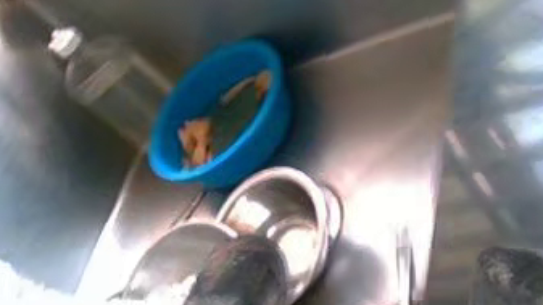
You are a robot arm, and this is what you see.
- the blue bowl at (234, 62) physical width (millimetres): 152
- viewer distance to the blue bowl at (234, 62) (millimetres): 642
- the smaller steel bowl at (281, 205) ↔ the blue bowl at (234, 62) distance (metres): 0.19
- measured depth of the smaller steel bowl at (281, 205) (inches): 21
